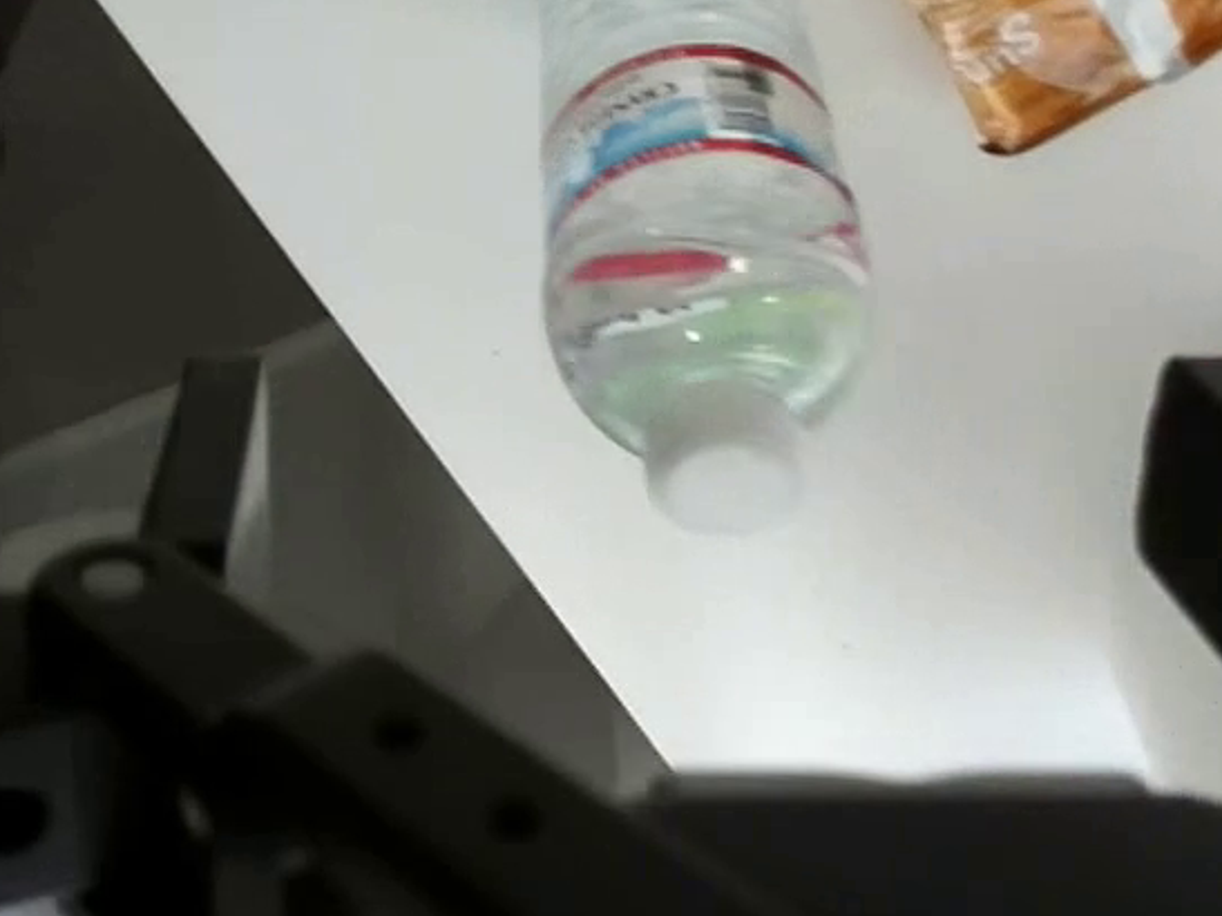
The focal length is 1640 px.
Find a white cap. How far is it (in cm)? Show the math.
Pixel: (727, 434)
Edge pixels: (646, 458), (798, 458)
Size in pixels = 798 - 646 = 152 px
Real size ≈ 2.5 cm
Depth = focal length * real size / size in pixels = 1640 * 2.5 / 152 = 27.0 cm
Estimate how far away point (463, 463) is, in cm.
56.3
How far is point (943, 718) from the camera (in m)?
0.644
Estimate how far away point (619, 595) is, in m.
0.606
